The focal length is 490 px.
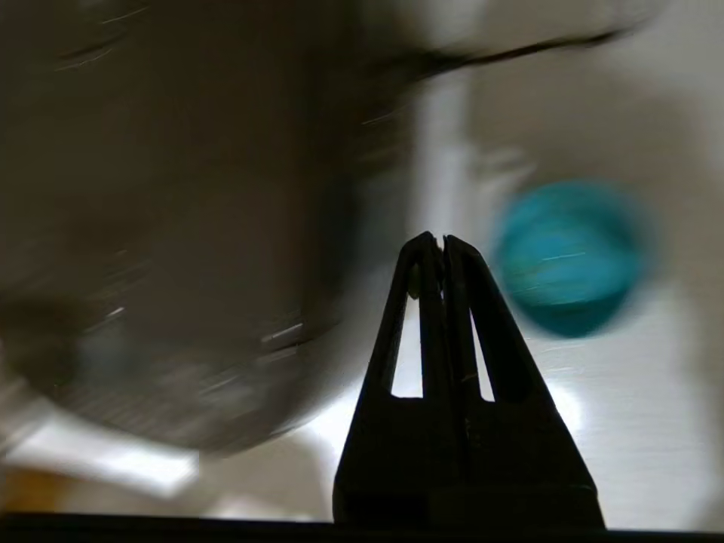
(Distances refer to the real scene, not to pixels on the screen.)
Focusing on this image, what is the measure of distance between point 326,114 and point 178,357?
159 mm

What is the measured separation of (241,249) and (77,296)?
11.3 centimetres

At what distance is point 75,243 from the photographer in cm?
29.0

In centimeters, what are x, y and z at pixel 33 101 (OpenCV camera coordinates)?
(-18.1, -9.4, 28.2)

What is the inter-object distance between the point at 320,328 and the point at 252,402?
5.9cm

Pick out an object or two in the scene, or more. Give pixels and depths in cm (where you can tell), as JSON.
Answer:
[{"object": "cooker", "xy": [158, 227], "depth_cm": 27.3}, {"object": "bowl", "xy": [569, 257]}]

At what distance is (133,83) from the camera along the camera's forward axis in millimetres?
265

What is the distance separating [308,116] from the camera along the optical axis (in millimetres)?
251

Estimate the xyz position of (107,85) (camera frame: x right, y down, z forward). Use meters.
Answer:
(-0.136, -0.100, 0.269)

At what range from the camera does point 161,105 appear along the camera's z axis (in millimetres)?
262

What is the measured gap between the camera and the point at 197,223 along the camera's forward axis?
0.872 feet

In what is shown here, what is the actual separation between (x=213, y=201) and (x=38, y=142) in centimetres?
11.2

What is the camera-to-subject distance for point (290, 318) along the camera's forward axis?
261 mm

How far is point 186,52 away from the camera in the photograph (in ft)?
0.83

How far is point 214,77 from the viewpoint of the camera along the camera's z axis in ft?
0.83
